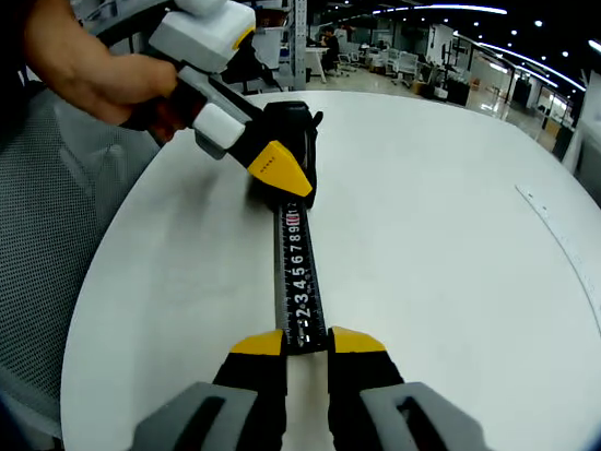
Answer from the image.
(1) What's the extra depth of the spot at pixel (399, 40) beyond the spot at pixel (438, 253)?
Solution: 380.0 centimetres.
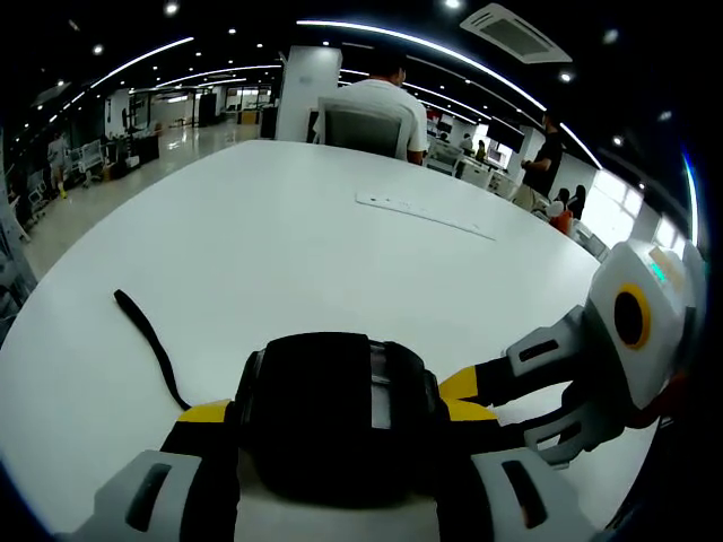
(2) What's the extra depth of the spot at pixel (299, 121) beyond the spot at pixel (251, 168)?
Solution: 326.8 centimetres.
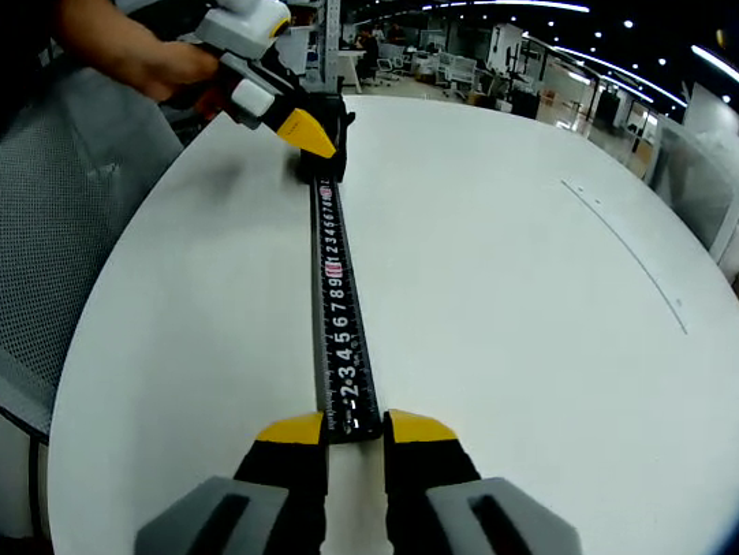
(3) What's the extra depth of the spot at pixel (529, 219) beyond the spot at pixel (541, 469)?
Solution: 16.1 centimetres.
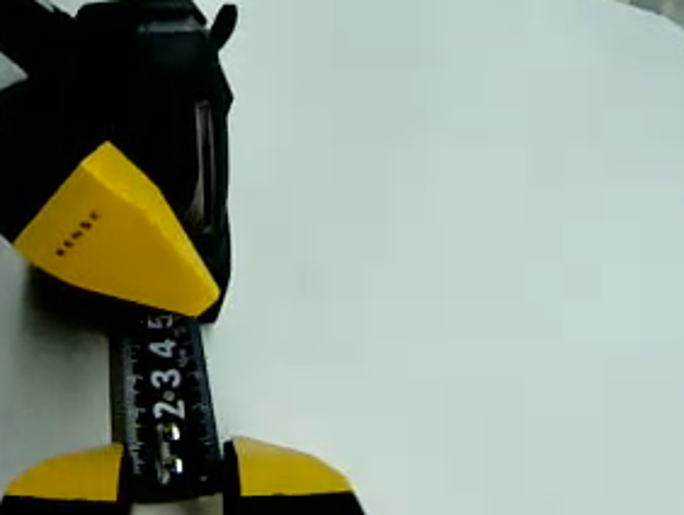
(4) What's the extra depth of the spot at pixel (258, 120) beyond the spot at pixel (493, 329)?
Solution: 5.9 centimetres.
